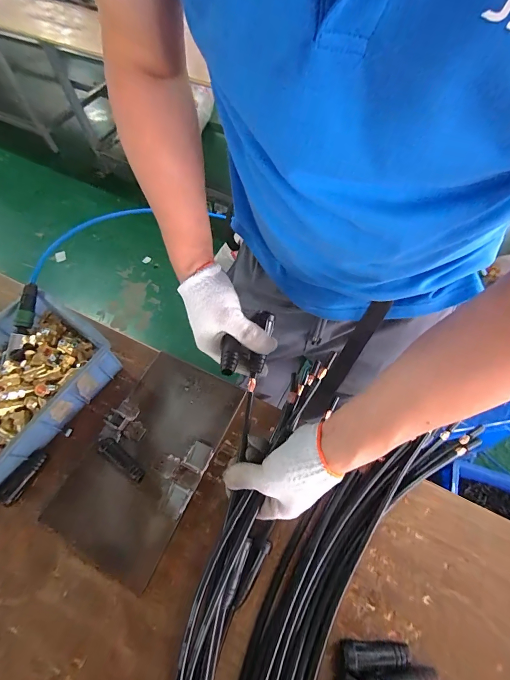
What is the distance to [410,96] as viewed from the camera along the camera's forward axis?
0.185 m

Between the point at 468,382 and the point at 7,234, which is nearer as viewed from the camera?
the point at 468,382

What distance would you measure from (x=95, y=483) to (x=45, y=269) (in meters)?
1.589

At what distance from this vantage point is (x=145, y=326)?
5.088 ft

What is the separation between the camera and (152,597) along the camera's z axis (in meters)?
0.432

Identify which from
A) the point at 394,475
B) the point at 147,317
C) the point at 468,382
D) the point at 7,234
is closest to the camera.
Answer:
the point at 468,382

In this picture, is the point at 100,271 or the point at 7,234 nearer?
the point at 100,271

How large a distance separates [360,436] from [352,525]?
0.183 metres

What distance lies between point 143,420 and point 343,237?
1.333 feet

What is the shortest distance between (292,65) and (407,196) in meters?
0.123

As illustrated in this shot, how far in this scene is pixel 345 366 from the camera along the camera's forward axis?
501 mm

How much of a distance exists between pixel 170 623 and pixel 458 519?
0.405 m

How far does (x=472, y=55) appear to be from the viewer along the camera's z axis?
0.157 meters

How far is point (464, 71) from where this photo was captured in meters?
0.163

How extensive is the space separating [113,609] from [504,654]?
0.475 metres

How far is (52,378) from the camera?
50.0 cm

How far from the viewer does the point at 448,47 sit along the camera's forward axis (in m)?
0.160

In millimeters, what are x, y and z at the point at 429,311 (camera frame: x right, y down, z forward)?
(221, -36, 426)

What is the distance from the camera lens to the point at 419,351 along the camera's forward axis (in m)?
0.333

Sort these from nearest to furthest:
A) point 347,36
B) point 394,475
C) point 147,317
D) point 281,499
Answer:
point 347,36 → point 281,499 → point 394,475 → point 147,317

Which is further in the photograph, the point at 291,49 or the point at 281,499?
the point at 281,499

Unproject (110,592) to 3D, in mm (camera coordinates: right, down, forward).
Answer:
(-189, 331, 439)

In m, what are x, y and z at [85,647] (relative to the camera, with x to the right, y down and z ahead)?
(-0.210, 0.381, 0.416)
